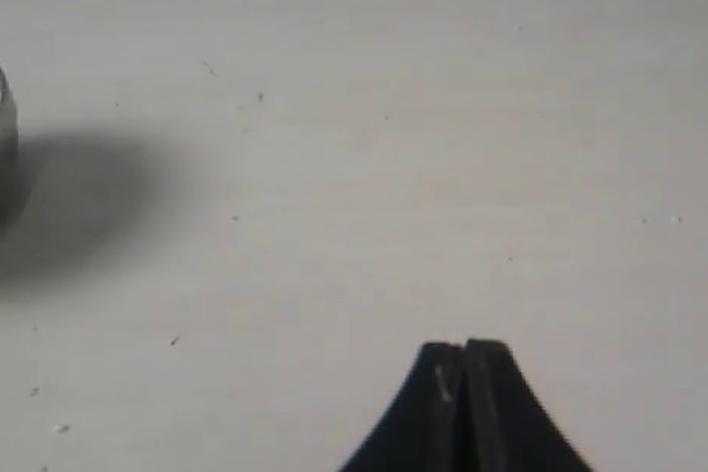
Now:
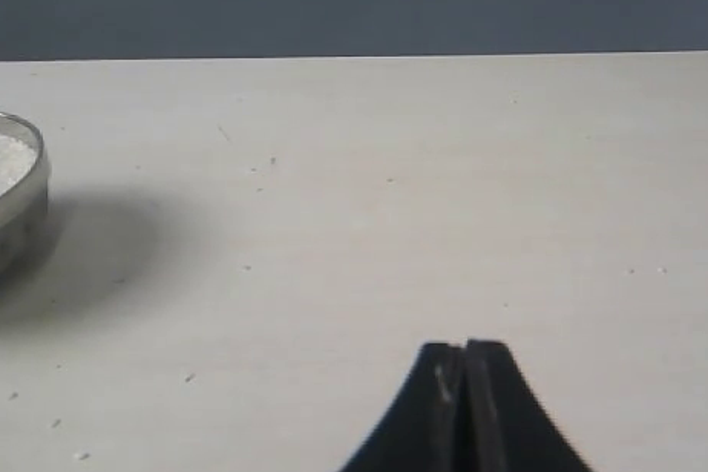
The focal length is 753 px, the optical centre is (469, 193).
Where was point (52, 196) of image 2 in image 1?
[22, 141]
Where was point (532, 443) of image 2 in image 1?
on the gripper
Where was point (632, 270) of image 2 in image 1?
[643, 219]
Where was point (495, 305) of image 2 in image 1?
[498, 259]
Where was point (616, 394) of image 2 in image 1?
[626, 357]
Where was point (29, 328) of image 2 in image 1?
[3, 287]
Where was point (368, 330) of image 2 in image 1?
[363, 287]
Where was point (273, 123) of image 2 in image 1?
[260, 56]
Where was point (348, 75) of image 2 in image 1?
[340, 1]
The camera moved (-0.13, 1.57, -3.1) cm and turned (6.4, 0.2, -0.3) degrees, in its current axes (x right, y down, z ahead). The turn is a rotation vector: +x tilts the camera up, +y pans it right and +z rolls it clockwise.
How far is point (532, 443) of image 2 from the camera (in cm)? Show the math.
Same point in image 1: it moves with the camera, so can't triangulate
Estimated depth ≈ 8.5 cm
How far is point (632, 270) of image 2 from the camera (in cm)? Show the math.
Same point in image 1: (643, 219)
Lens distortion: small
Corrected for the turn = (643, 219) rotated by (-6.4, -0.2, 0.3) degrees = (642, 305)
Shift in y = 305 − 270 = 35 px
Pixels from centre = 305 − 193 = 112 px
Depth = (focal length × move down − pixels from centre × move ahead) / shift = (753 × 1.57 − 112 × (-3.1)) / 35 = (1182.21 − (-347.2)) / 35 = 1529.41 / 35 = 43.7 cm
